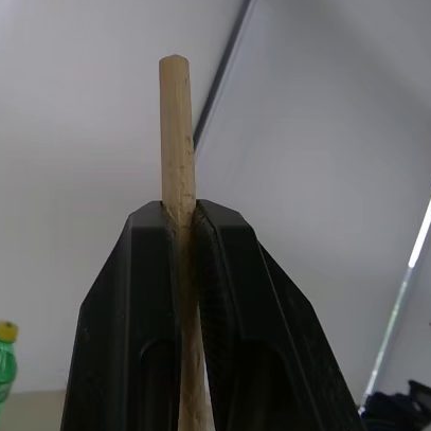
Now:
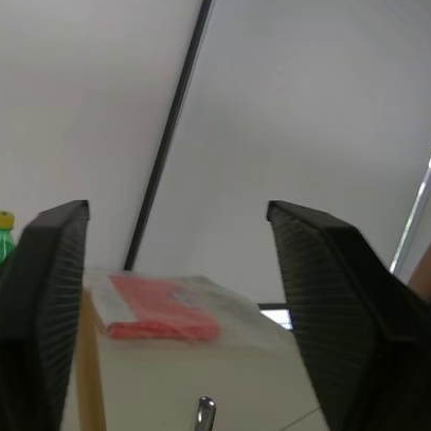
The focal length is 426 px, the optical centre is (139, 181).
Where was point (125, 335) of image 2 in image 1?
out of view
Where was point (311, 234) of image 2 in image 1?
on the gripper
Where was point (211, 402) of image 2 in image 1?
out of view
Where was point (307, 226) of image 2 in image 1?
on the gripper
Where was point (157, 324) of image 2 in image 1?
out of view
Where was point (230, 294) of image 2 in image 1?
hidden
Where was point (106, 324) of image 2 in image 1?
out of view
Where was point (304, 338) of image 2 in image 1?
on the gripper
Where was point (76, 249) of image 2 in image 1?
on the gripper
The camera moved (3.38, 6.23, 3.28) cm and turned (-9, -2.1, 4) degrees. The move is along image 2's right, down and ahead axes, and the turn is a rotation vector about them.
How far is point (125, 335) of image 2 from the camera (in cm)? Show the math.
In image 1: out of view, so can't triangulate
Estimated depth ~ 62.3 cm
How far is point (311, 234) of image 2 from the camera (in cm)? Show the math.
In image 1: it moves with the camera, so can't triangulate
Estimated depth ~ 7.9 cm
